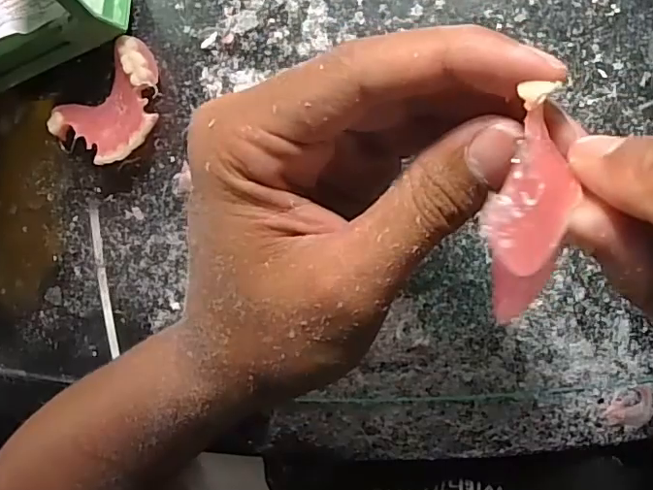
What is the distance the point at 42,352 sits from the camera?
0.994 feet

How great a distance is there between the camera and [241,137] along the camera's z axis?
13.5 cm

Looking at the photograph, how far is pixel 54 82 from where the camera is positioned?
0.272 metres

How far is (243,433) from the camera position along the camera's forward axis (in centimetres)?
28.6

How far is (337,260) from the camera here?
0.136 m

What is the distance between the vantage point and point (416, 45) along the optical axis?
0.119m

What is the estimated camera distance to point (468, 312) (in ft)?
0.820

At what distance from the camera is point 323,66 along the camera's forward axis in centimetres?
12.6

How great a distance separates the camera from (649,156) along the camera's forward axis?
0.100 m
